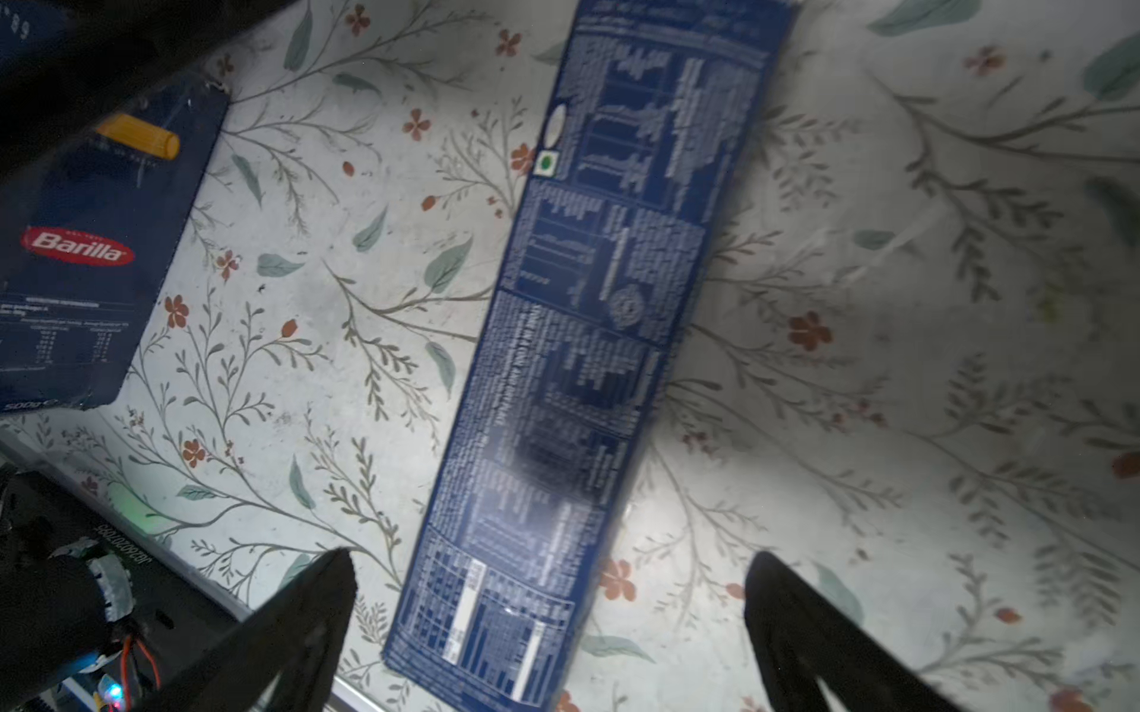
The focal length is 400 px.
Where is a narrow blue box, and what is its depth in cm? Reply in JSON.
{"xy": [585, 338], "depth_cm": 14.1}
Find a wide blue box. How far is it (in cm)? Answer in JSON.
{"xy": [91, 291], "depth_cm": 20.5}
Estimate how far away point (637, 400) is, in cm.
13.9
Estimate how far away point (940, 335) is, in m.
0.14
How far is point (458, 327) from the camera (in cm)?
18.9
